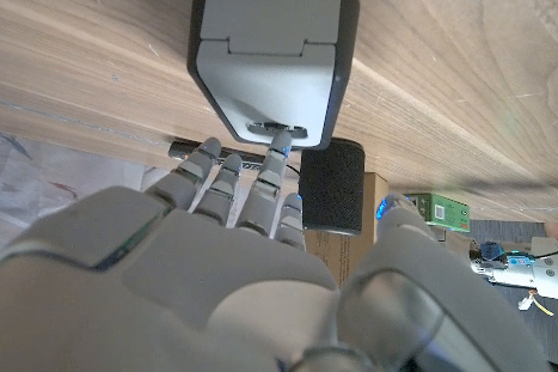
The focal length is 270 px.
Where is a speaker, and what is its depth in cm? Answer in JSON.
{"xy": [330, 187], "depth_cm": 30.7}
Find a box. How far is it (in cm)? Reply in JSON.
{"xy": [445, 212], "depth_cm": 55.5}
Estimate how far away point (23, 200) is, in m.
0.548
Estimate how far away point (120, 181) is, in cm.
64.3
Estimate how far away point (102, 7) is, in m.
0.162
